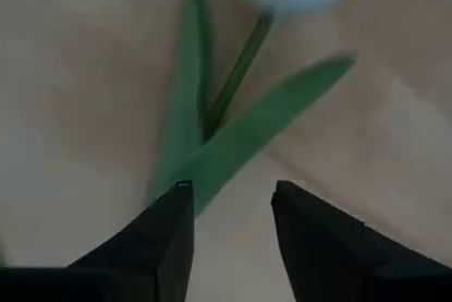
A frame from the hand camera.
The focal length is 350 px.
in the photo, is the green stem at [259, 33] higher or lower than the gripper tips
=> Higher
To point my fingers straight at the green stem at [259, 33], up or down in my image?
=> Up
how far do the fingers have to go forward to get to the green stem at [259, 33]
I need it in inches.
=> Approximately 0.9 inches
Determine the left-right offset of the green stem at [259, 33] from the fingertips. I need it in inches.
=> Right 0.3 inches
